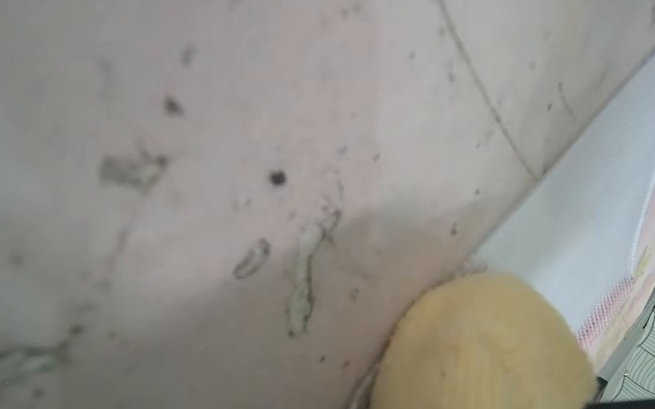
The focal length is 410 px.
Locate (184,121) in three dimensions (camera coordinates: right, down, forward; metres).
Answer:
(-0.016, -0.008, 0.046)

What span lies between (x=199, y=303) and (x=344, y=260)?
25mm

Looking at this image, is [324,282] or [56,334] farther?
[324,282]

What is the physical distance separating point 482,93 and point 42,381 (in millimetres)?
79

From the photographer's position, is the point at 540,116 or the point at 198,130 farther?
the point at 540,116

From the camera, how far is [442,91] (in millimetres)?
71

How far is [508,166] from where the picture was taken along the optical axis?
0.312ft

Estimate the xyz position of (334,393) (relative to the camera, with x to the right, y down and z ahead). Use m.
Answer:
(0.001, 0.036, 0.080)

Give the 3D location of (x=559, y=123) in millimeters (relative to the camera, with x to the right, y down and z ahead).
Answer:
(58, -19, 104)

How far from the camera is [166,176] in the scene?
4.6cm

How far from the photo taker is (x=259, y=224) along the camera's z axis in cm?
5.6

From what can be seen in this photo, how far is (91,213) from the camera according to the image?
43mm

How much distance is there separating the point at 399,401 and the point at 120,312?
52mm

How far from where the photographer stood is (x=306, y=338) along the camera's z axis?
68 millimetres

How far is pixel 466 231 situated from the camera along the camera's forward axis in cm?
9.3

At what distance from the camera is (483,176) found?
0.293 feet

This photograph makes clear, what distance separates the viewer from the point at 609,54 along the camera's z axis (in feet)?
0.37

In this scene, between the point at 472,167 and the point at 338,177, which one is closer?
the point at 338,177

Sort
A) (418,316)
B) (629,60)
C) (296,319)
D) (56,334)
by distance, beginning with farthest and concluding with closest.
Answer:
(629,60), (418,316), (296,319), (56,334)

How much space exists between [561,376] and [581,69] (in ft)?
0.23

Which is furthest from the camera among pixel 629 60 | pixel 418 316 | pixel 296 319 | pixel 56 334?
pixel 629 60

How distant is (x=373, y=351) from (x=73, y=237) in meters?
0.06
